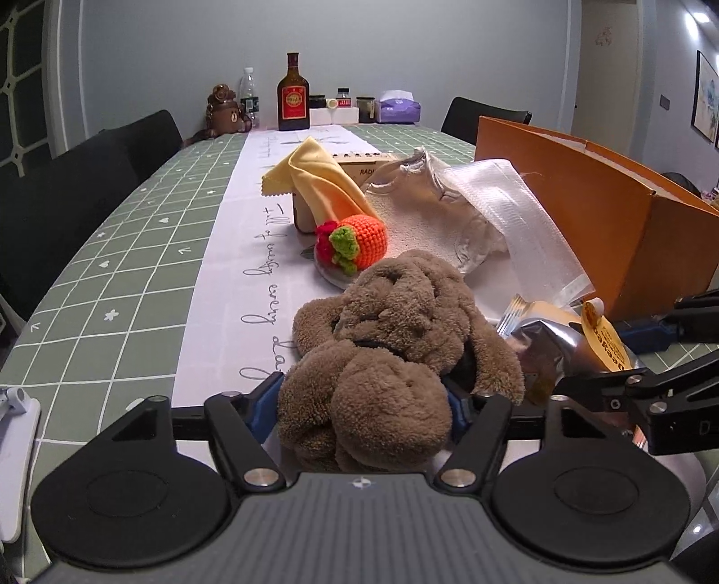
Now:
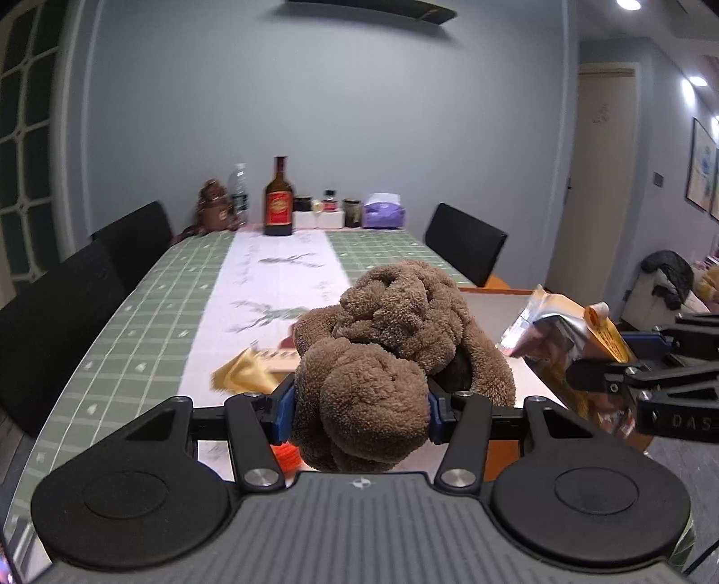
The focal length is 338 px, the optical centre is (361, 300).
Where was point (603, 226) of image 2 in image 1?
[612, 142]
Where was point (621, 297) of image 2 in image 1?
hidden
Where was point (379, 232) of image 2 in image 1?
[396, 126]
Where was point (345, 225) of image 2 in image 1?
[360, 121]
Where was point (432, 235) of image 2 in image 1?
[449, 125]
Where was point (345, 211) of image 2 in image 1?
[359, 108]
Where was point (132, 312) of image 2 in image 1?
[149, 191]
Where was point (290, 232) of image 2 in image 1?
[307, 126]
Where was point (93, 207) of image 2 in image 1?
[94, 134]
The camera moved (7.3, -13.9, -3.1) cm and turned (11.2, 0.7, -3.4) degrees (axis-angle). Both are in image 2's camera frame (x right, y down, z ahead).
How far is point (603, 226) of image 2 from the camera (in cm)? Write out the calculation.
Same point in image 1: (612, 142)
Lens distortion: too large to triangulate
Depth by eye ~ 205.5 cm
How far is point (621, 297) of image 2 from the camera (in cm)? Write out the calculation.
Same point in image 1: hidden, so can't triangulate
Depth by eye ~ 200.6 cm
